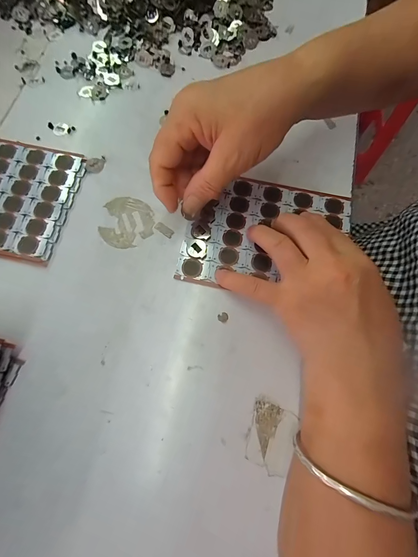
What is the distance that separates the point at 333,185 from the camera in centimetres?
26.5

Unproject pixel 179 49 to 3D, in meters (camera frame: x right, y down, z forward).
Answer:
(-0.035, -0.273, 0.307)

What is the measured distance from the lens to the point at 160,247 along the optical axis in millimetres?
239

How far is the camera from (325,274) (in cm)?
17.9

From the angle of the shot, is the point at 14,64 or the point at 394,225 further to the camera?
the point at 14,64

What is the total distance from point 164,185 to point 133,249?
7.0 centimetres

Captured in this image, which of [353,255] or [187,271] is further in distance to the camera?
[187,271]

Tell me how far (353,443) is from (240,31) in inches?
16.77

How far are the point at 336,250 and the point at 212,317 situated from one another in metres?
0.11

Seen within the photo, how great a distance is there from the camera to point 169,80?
0.960 ft

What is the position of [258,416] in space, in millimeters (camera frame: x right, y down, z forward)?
(38, 107, 200)

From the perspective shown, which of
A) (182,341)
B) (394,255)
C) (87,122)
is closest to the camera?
(182,341)

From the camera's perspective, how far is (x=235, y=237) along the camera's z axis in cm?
24.1

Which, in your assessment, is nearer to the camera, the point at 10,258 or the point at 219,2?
the point at 10,258

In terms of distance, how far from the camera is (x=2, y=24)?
0.31 m

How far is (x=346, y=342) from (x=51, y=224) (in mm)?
261

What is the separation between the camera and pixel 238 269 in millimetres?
232

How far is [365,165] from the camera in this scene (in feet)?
3.74

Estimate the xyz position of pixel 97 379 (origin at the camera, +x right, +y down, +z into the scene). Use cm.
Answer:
(-8.9, 8.1, 20.6)

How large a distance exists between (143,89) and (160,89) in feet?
0.06

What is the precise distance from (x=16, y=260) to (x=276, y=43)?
0.38m

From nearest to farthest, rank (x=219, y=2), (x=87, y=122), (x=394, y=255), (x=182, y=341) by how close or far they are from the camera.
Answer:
(x=182, y=341) → (x=394, y=255) → (x=87, y=122) → (x=219, y=2)

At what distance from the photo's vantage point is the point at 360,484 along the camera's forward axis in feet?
0.46
